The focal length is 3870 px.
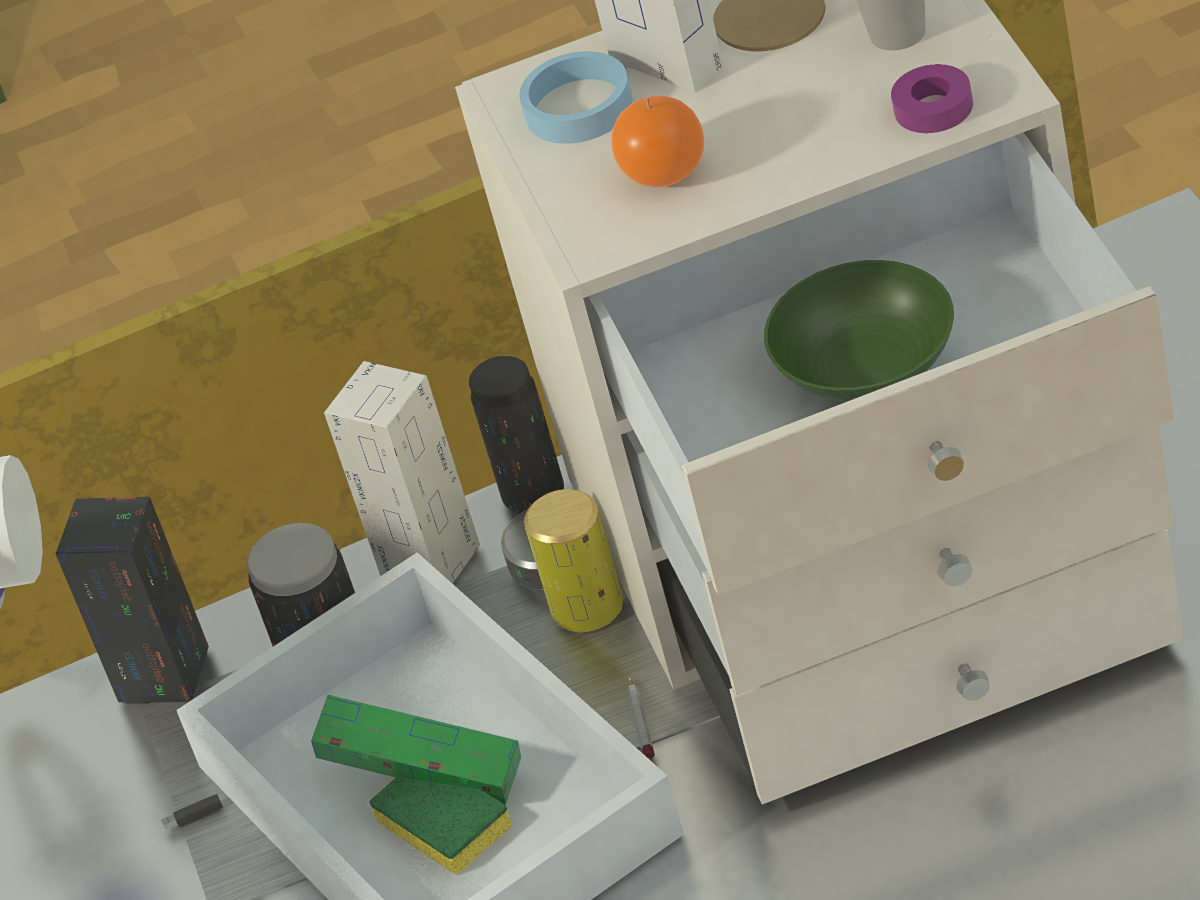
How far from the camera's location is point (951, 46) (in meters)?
3.185

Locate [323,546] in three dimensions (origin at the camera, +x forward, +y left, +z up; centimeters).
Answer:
(344.0, 24.6, -8.6)

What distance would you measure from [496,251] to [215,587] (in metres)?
0.461

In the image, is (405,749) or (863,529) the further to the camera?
(405,749)

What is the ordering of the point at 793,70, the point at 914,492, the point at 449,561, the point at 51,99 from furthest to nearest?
the point at 51,99 > the point at 449,561 > the point at 793,70 > the point at 914,492

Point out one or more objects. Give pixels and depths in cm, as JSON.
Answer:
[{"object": "can", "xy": [574, 560], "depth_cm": 338.2}, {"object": "box", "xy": [414, 747], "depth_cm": 330.2}]

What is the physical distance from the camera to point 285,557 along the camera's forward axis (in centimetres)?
344.0

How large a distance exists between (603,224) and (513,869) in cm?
53.2

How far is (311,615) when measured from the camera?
343.7cm

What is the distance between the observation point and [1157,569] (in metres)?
3.212

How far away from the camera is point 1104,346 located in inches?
116.53

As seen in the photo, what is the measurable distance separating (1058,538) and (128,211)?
2401 mm

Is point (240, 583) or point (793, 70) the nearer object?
point (793, 70)

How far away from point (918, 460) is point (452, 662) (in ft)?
2.082

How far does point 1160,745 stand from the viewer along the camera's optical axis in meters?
3.221

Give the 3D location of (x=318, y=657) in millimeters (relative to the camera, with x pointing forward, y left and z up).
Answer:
(3427, 249, -184)

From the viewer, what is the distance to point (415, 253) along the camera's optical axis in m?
3.784

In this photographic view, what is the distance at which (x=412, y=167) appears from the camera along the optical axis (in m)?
5.212
